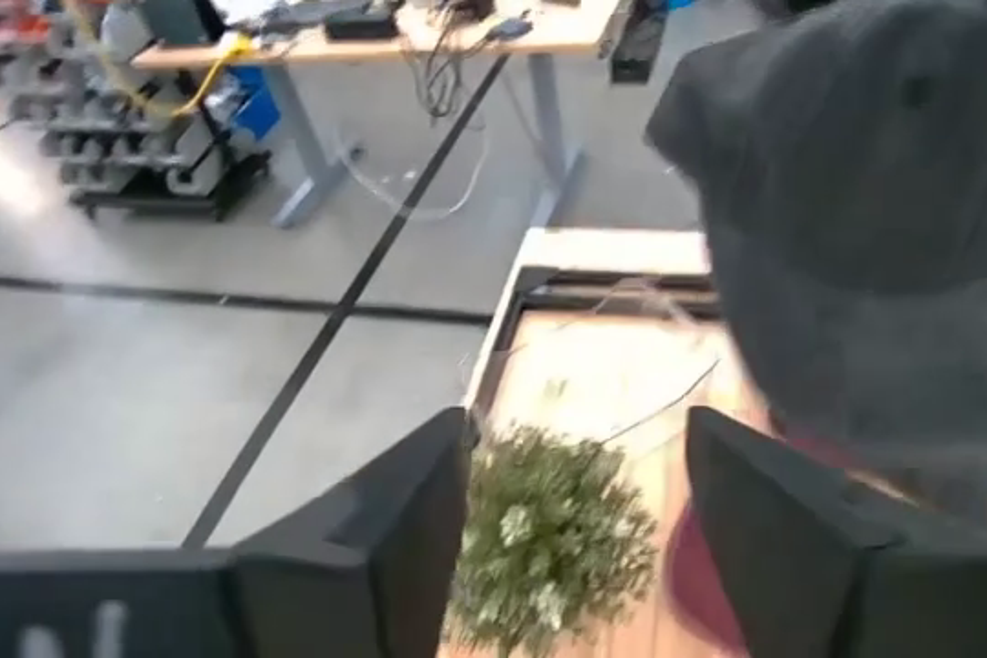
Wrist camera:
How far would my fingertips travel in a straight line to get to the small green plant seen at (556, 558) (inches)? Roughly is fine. about 13 inches
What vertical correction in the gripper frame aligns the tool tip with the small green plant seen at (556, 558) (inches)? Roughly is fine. 9 inches down
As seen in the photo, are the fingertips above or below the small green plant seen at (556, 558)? above
